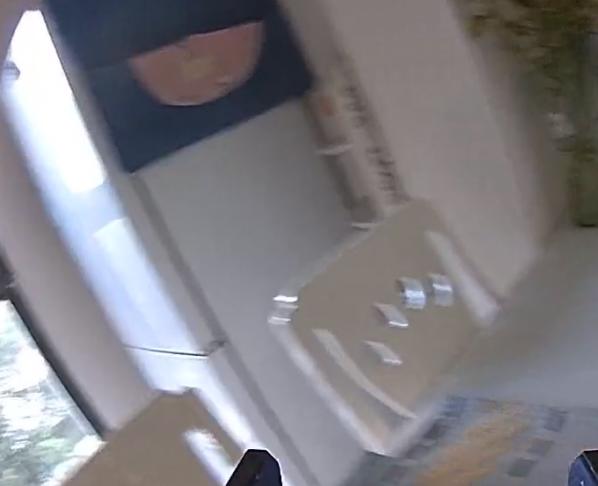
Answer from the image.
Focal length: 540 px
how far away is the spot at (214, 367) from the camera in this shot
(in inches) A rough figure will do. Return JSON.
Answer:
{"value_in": 42}
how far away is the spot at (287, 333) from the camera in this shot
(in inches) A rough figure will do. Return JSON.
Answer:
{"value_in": 26}
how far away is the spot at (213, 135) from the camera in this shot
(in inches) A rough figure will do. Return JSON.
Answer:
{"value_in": 44}
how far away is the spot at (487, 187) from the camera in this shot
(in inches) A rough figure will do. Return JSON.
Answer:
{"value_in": 34}
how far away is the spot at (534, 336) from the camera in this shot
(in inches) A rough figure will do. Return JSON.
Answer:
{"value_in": 24}
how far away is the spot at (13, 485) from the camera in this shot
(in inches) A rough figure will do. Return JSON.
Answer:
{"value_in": 55}
